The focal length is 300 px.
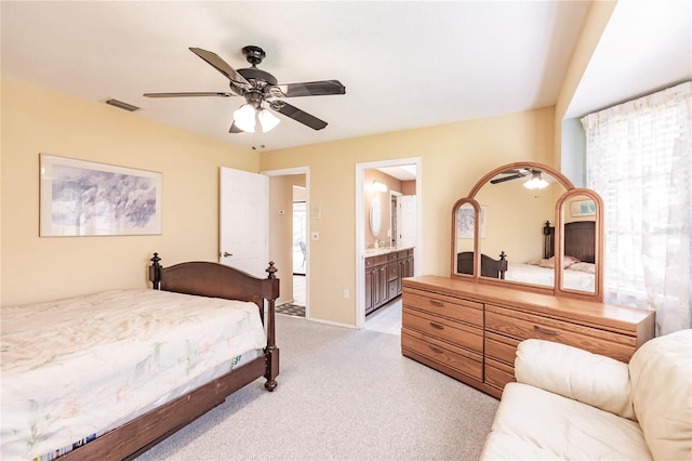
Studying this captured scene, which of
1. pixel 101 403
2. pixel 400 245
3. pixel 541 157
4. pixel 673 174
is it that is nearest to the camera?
pixel 101 403

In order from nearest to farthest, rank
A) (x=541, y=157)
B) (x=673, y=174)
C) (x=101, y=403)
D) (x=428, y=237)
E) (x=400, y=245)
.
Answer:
(x=101, y=403), (x=673, y=174), (x=541, y=157), (x=428, y=237), (x=400, y=245)

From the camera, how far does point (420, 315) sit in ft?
9.31

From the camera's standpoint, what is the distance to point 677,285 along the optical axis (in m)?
1.73

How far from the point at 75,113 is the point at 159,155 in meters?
0.76

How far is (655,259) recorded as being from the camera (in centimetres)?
183

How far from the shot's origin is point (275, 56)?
6.68 feet

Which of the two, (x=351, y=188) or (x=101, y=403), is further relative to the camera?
(x=351, y=188)

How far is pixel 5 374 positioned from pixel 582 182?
359cm

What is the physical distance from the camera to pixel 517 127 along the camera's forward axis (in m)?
2.98

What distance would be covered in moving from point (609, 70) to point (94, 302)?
12.7 ft

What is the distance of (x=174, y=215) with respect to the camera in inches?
137

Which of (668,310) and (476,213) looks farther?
(476,213)

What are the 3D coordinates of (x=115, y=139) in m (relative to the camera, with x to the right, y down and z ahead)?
(-2.25, -0.89, 2.96)

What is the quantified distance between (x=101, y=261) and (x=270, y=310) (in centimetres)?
182

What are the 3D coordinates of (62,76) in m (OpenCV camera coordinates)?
(-2.18, -1.18, 2.33)

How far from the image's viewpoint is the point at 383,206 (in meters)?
5.92

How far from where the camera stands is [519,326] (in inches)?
82.6

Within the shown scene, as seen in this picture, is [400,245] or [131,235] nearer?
[131,235]

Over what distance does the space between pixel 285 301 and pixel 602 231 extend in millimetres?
4298

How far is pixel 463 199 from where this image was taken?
2979mm

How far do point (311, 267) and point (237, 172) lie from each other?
1634 mm

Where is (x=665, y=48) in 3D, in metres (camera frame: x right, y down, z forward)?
(1.58, -0.90, 1.50)
